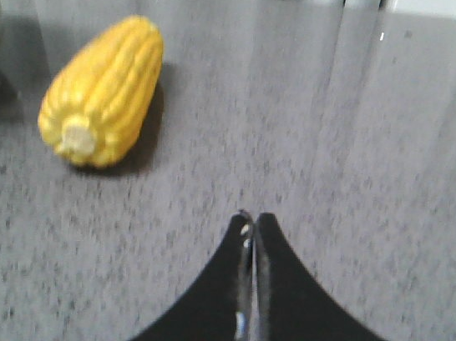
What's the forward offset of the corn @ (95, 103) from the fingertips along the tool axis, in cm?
About 9.8cm.
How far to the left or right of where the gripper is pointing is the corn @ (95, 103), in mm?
78mm left.
